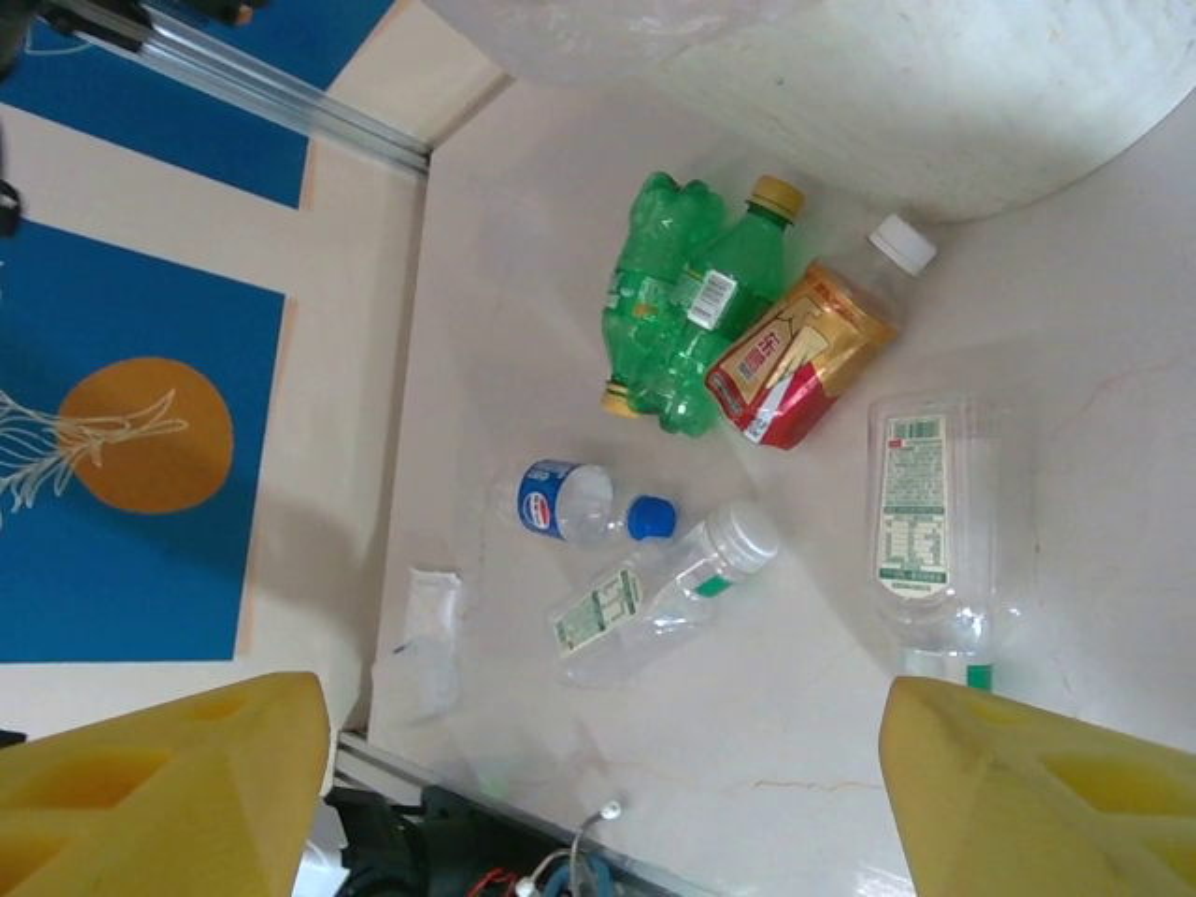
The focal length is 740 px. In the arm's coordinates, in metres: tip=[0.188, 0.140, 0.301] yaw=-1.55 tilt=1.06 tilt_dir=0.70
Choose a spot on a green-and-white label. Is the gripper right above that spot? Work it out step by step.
Green-and-white label: at (911, 546)
Going straight down, the gripper lands at: (1176, 679)
Gap right in the picture ≈ -0.069 m
Gap up in the picture ≈ 0.053 m
Picture right, in the arm's axes = (cos(yaw), sin(yaw)) = (cos(-1.55), sin(-1.55)) = (0.021, -1.000)
Picture up, in the arm's axes = (-sin(yaw), cos(yaw)) = (1.000, 0.021)
Move = gap right * picture right + gap up * picture up = -0.069 * (0.021, -1.000) + 0.053 * (1.000, 0.021) = (0.052, 0.070) m
Goal = tip + move = (0.188, 0.140) + (0.052, 0.070) = (0.240, 0.210) m
Length of the move = sqrt(0.052^2 + 0.070^2) = 0.087 m
Lined up (within 0.02 m)? 0.087 >= 0.02, so no
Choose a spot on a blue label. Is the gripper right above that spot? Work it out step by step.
Blue label: at (542, 484)
Going straight down, the gripper lands at: (1176, 679)
Gap right in the picture ≈ -0.327 m
Gap up in the picture ≈ 0.126 m
Picture right, in the arm's axes = (cos(yaw), sin(yaw)) = (cos(-1.55), sin(-1.55)) = (0.021, -1.000)
Picture up, in the arm's axes = (-sin(yaw), cos(yaw)) = (1.000, 0.021)
Move = gap right * picture right + gap up * picture up = -0.327 * (0.021, -1.000) + 0.126 * (1.000, 0.021) = (0.119, 0.330) m
Goal = tip + move = (0.188, 0.140) + (0.119, 0.330) = (0.307, 0.470) m
Length of the move = sqrt(0.119^2 + 0.330^2) = 0.351 m
Lined up (within 0.02 m)? 0.351 >= 0.02, so no
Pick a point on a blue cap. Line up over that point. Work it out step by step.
Blue cap: at (649, 514)
Going straight down, the gripper lands at: (1176, 679)
Gap right in the picture ≈ -0.252 m
Gap up in the picture ≈ 0.097 m
Picture right, in the arm's axes = (cos(yaw), sin(yaw)) = (cos(-1.55), sin(-1.55)) = (0.021, -1.000)
Picture up, in the arm's axes = (-sin(yaw), cos(yaw)) = (1.000, 0.021)
Move = gap right * picture right + gap up * picture up = -0.252 * (0.021, -1.000) + 0.097 * (1.000, 0.021) = (0.092, 0.254) m
Goal = tip + move = (0.188, 0.140) + (0.092, 0.254) = (0.280, 0.394) m
Length of the move = sqrt(0.092^2 + 0.254^2) = 0.270 m
Already lined up (within 0.02 m)? 0.270 >= 0.02, so no
